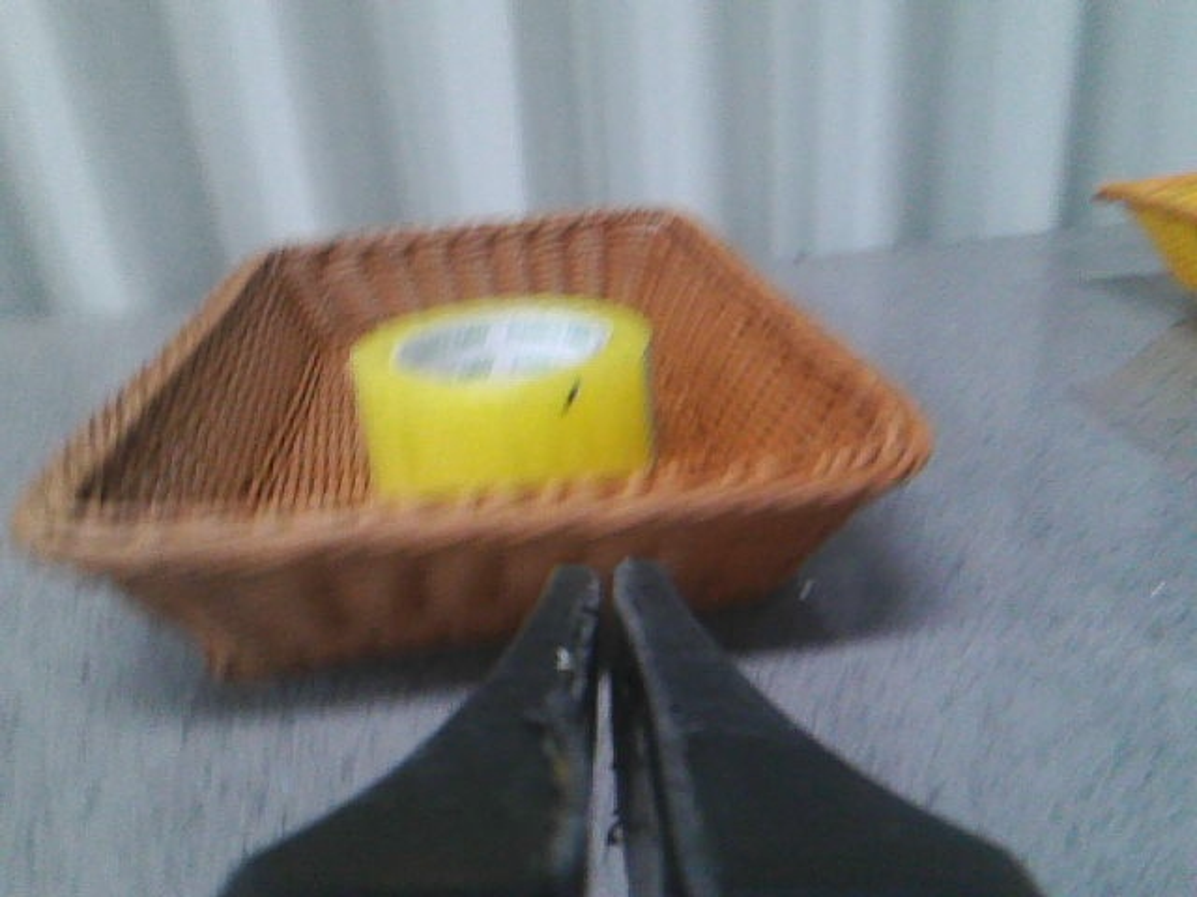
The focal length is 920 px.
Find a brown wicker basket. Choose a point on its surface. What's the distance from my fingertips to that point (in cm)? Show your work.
Where the fingertips would meet: at (596, 673), depth: about 11.6 cm
Brown wicker basket: at (786, 400), depth: about 33.3 cm
Forward = object depth - fingertip depth = 33.3 - 11.6 = 21.7 cm
Right of the fingertips: about 6.8 cm
Down from the fingertips: about -3.7 cm
Total distance = sqrt(forward^2 + right^2 + down^2) = sqrt(21.7^2 + 6.8^2 + (-3.7)^2) = 23.0 cm
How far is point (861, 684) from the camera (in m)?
0.26
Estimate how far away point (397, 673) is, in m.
0.27
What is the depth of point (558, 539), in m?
0.24
